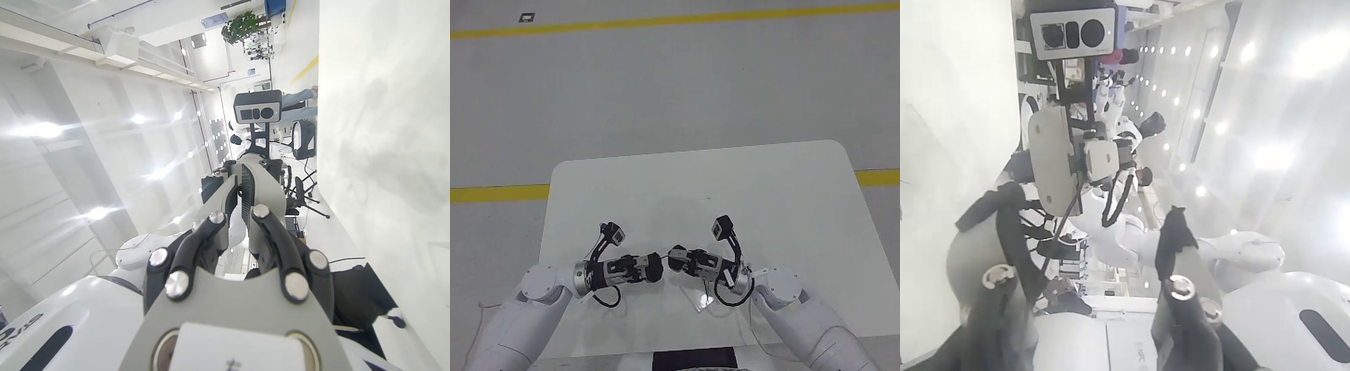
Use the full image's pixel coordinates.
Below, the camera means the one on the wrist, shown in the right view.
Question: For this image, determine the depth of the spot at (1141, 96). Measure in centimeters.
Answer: It's about 691.5 centimeters away.

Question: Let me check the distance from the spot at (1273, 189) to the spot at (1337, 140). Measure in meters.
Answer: I'd say 1.012 meters.

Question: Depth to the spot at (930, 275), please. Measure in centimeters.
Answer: Its depth is about 28.6 centimeters.

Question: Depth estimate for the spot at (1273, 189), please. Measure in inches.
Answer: Close to 184.4 inches.

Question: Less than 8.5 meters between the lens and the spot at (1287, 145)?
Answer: yep

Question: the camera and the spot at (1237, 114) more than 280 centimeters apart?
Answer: yep

